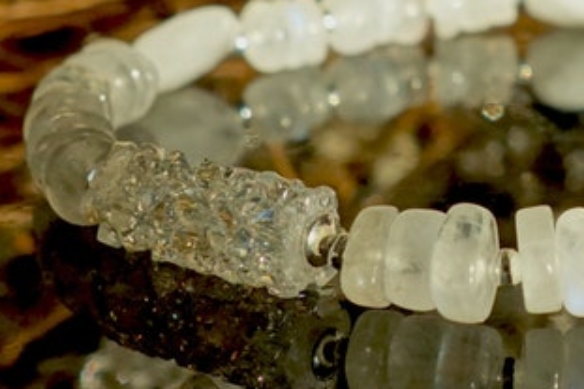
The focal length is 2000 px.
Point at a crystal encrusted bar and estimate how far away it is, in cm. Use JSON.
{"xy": [211, 217], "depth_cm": 12.9}
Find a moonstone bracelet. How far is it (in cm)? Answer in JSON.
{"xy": [551, 245], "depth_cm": 12.9}
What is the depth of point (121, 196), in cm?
13.2
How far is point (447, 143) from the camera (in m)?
0.15
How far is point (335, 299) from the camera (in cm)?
13.2
